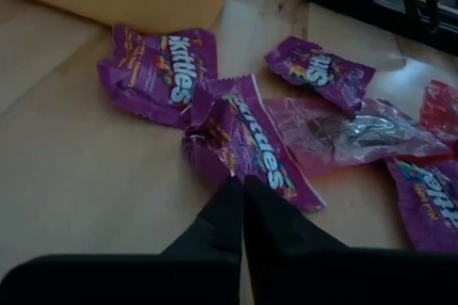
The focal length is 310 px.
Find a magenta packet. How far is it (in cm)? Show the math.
Position in the image: (157, 65)
Edges: (99, 75), (203, 79)
Size in pixels = √((203 - 99)² + (79 - 75)²) = 104 px
Actual size ≈ 5.4 cm
Distance = focal length × actual size / size in pixels = 310 × 5.4 / 104 = 16.1 cm
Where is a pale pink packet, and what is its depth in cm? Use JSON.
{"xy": [335, 139], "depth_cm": 16.4}
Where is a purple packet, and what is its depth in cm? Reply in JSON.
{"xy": [232, 144], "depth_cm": 13.1}
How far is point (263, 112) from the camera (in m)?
0.157
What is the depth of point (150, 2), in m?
0.172
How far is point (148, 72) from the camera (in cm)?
15.5
